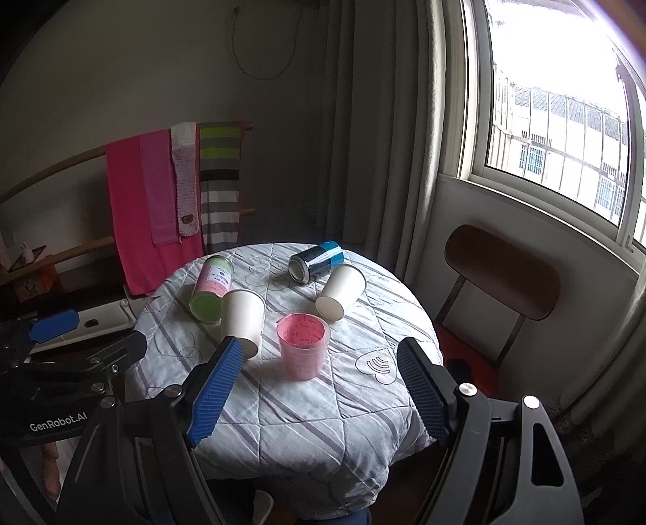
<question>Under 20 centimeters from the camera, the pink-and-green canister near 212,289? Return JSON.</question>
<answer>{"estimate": false}</answer>
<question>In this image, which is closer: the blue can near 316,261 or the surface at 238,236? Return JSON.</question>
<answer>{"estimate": "blue can near 316,261"}</answer>
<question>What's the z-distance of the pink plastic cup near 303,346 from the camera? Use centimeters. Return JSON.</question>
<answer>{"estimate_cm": 28.1}</answer>
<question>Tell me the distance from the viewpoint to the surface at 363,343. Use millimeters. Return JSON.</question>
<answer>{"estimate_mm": 376}</answer>
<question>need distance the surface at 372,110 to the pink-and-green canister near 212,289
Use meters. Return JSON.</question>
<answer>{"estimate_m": 1.046}</answer>
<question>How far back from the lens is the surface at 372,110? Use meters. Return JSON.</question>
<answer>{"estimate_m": 0.934}</answer>
